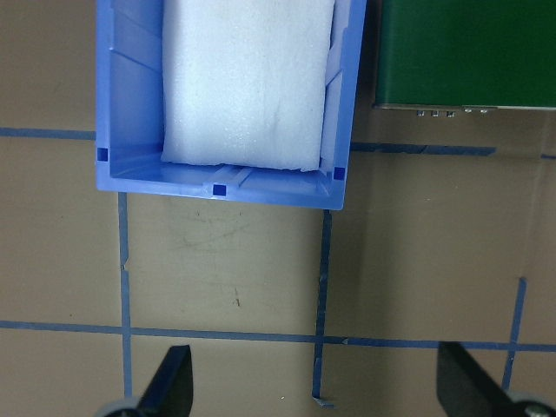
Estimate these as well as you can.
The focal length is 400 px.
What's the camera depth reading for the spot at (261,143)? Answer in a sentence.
The camera is 418 millimeters from the spot at (261,143).
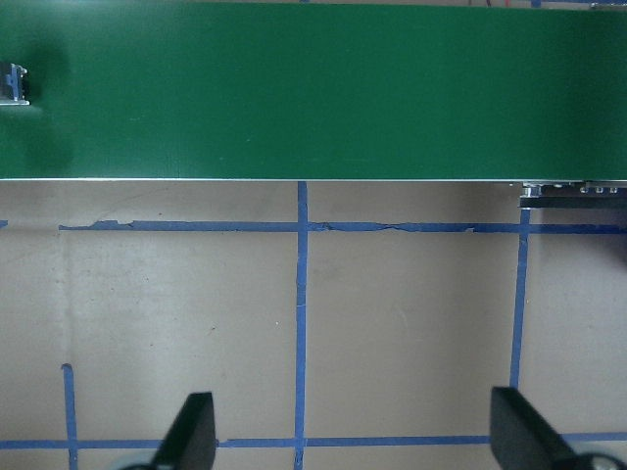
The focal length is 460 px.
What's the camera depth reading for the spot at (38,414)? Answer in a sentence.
The camera is 487 millimeters from the spot at (38,414).
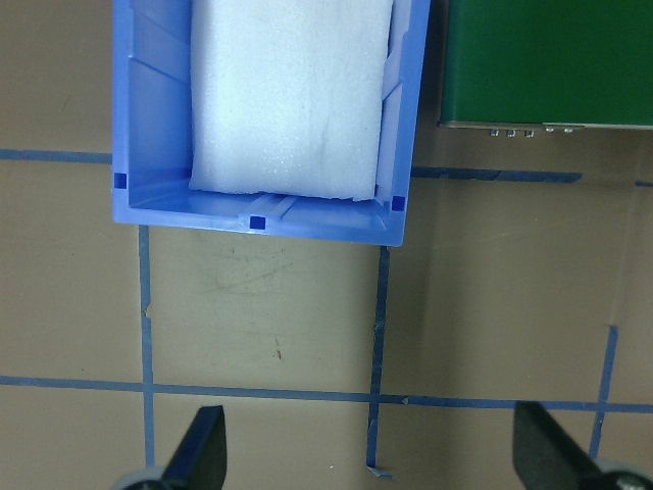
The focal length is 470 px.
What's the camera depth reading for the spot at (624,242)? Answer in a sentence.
The camera is 463 millimeters from the spot at (624,242).
